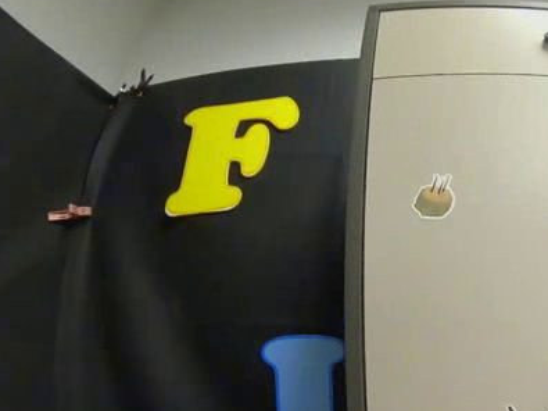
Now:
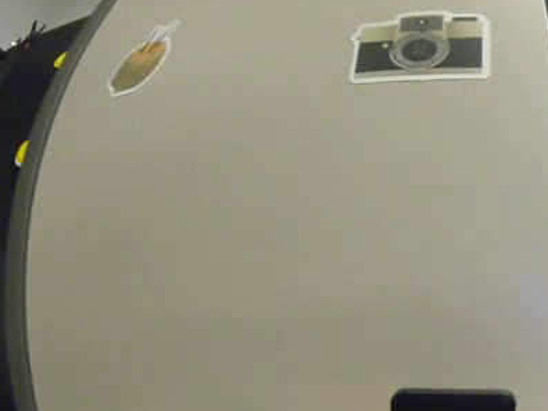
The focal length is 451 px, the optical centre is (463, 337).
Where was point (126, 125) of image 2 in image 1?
[432, 238]
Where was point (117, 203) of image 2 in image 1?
[440, 281]
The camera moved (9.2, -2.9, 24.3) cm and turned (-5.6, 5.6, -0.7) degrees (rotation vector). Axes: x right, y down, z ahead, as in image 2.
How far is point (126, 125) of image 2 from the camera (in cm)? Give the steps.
In image 1: (432, 238)
Lens distortion: too large to triangulate
Estimated depth ≈ 14.2 cm
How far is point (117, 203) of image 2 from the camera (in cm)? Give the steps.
In image 1: (440, 281)
Lens distortion: too large to triangulate
Estimated depth ≈ 14.4 cm
